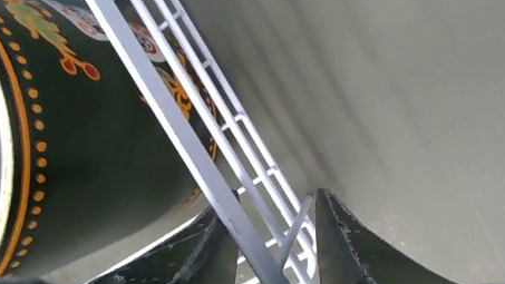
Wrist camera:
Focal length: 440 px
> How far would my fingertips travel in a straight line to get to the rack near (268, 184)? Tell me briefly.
The distance from the fingertips to the rack near (268, 184) is 2.4 inches.
